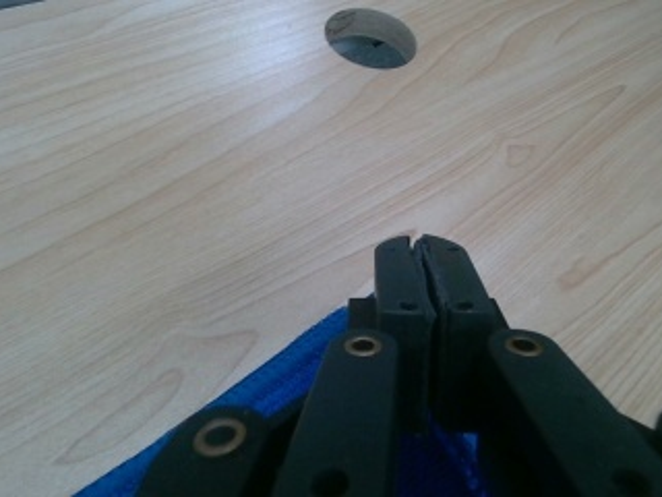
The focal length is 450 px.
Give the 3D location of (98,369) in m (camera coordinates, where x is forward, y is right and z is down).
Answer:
(0.139, -0.069, 0.036)

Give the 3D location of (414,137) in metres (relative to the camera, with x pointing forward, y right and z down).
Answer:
(0.203, 0.039, -0.051)

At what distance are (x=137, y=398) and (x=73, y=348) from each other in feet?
0.083

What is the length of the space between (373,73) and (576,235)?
0.123 metres

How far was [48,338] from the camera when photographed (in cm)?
14.1

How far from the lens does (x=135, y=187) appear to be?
0.172 meters

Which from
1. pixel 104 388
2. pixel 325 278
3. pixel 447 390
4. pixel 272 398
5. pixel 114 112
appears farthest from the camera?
pixel 114 112

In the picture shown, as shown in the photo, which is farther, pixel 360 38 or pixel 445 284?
pixel 360 38

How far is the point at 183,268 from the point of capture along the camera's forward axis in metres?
0.158

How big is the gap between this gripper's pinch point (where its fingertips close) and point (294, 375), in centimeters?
4.2

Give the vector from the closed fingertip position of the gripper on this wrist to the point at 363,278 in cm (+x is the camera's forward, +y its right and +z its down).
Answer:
(5.3, -0.8, 0.5)

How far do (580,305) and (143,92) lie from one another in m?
0.200

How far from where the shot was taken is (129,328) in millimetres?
146

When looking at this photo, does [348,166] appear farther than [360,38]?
No

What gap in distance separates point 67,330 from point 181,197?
0.058 meters

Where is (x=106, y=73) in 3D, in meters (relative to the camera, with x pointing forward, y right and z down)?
(0.197, -0.095, -0.074)

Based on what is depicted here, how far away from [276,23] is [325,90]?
52 millimetres

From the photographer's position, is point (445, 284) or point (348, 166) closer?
point (445, 284)

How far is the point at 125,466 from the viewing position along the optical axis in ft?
0.412

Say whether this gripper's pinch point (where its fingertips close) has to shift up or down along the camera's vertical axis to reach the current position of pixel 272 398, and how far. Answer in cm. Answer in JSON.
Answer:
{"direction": "down", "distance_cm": 3.2}

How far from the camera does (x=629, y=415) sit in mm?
149

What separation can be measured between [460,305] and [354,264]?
3.32 inches

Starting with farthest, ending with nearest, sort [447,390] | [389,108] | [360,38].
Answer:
[360,38]
[389,108]
[447,390]

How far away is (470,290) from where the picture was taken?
3.46 inches

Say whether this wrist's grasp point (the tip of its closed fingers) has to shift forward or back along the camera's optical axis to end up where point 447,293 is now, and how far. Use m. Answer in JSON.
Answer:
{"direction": "back", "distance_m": 0.024}

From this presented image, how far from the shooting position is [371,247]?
0.561 feet

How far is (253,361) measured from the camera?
0.145 meters
